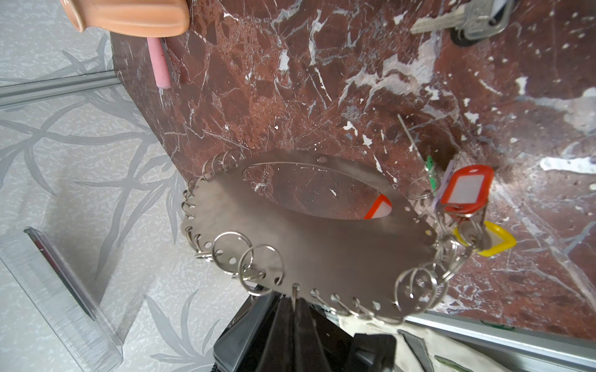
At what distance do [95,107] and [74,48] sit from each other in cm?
15.3

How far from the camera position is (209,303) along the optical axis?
2.330 ft

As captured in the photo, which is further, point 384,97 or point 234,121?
point 234,121

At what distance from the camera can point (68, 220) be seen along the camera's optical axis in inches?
21.79

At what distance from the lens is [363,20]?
0.561 feet

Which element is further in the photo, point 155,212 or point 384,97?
point 155,212

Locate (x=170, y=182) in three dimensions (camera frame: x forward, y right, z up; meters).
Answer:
(0.711, -0.405, 0.015)

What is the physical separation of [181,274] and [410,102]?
0.75m

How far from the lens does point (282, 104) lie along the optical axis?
0.871 feet

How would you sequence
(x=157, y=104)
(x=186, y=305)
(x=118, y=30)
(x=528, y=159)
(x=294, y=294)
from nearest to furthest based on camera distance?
(x=294, y=294) < (x=528, y=159) < (x=118, y=30) < (x=157, y=104) < (x=186, y=305)

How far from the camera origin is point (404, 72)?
16.9 centimetres

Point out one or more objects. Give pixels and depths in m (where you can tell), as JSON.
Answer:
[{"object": "yellow tag", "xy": [489, 239]}, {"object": "keyring", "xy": [306, 232]}, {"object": "red tag", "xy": [464, 190]}, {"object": "silver metal key", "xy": [451, 21], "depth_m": 0.138}]

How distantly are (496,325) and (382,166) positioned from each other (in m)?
0.20

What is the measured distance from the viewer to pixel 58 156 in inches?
22.27

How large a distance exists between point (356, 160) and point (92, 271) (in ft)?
2.39

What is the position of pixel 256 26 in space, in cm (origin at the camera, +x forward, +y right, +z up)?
(23.7, -3.8, 17.0)

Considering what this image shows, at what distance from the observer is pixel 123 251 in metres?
0.61

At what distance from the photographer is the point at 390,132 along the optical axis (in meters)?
0.20
